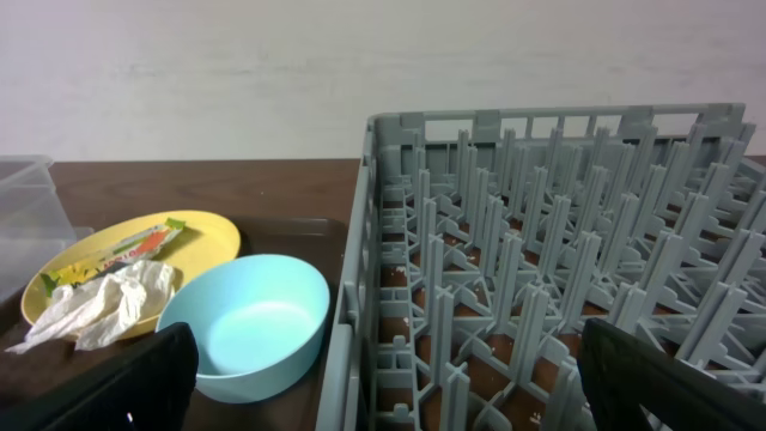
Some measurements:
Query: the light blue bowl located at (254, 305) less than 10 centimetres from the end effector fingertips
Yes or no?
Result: No.
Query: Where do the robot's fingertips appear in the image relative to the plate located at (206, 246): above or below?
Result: In the image, the robot's fingertips are below the plate located at (206, 246).
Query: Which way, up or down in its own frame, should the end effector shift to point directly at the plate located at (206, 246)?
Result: To aim directly at the plate located at (206, 246), the end effector must shift, in its own frame, down.
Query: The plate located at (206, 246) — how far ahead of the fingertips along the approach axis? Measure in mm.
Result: Estimated 305 millimetres.
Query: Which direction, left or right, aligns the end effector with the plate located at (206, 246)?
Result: Looks like left.
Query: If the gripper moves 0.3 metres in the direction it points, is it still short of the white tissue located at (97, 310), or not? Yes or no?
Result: No.
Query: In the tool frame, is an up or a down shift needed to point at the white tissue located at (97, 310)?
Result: In gripper coordinates, pointing straight at the white tissue located at (97, 310) requires the gripper to move down.
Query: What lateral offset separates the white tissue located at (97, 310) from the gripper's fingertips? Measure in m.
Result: 0.233 metres to the left, approximately.
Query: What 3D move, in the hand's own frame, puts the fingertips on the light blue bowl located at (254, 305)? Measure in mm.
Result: It's 110 millimetres to the left, 141 millimetres down and 201 millimetres forward.
